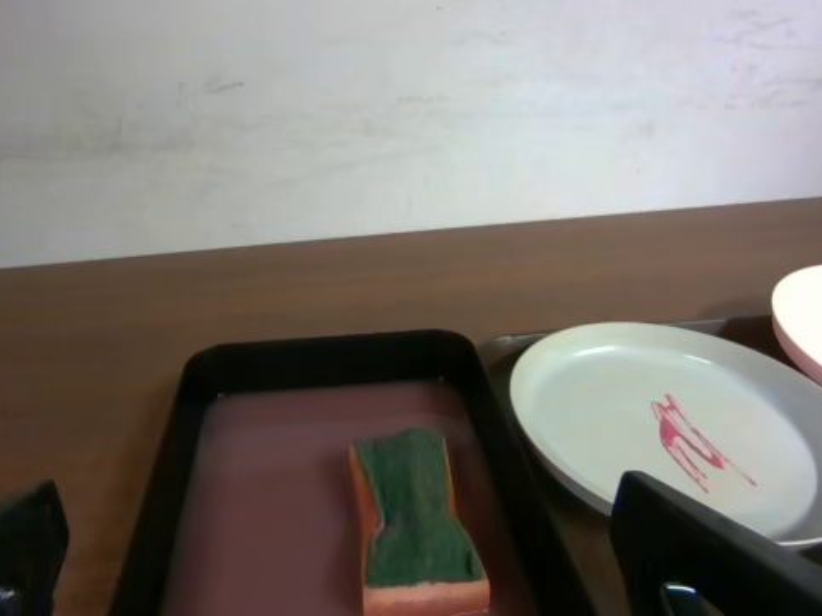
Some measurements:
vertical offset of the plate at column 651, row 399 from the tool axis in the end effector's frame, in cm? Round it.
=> down by 14 cm
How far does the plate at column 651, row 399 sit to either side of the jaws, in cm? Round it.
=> right by 20 cm
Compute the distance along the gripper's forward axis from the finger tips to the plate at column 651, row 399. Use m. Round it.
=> approximately 0.23 m
